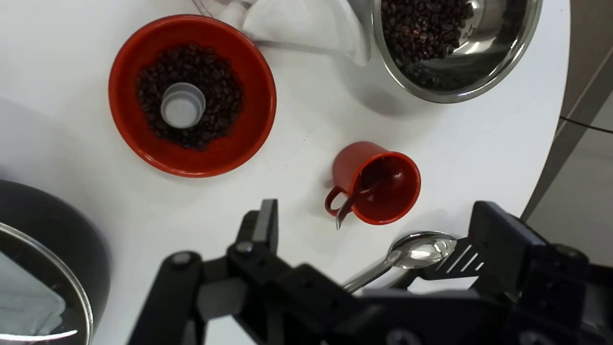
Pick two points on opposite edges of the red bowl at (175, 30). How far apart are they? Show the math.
Physical span ≈ 16.2 cm
Edges: (108, 96), (276, 96)
Apparent span = 276 − 108 = 168 px
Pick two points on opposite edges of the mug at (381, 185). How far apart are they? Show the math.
Physical span ≈ 11.0 cm
Edges: (333, 175), (419, 193)
Apparent span = √((419 − 333)² + (193 − 175)²) = 88 px
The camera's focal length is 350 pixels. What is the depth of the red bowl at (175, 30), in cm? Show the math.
Depth = focal length × physical span / apparent span = 350 × 16.2 / 168 = 33.8 cm
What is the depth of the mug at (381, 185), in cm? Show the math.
Depth = focal length × physical span / apparent span = 350 × 11.0 / 88 = 43.8 cm
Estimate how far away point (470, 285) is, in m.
0.59
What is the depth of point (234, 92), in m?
0.41
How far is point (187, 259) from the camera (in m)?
0.11
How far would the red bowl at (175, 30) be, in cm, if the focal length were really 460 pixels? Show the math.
Depth = focal length × physical span / apparent span = 460 × 16.2 / 168 = 44.4 cm
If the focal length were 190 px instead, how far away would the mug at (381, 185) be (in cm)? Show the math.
Depth = focal length × physical span / apparent span = 190 × 11.0 / 88 = 23.8 cm
